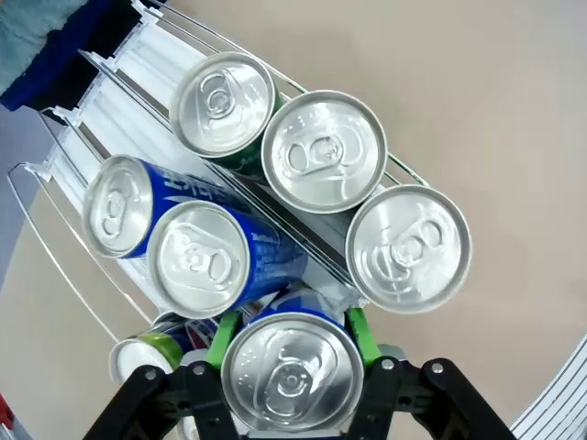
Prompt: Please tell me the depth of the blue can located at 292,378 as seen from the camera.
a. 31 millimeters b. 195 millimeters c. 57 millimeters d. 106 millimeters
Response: d

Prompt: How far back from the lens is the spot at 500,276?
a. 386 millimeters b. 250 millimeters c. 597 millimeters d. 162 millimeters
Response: b

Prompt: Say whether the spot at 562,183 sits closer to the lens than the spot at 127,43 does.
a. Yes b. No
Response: a

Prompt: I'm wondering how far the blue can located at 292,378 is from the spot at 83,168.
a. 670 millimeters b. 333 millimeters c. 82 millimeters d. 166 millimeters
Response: b

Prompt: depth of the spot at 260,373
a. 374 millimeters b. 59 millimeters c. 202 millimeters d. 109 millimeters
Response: d

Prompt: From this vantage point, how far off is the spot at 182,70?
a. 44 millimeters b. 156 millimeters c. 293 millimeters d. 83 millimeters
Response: c

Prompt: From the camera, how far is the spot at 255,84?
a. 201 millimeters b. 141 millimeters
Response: b

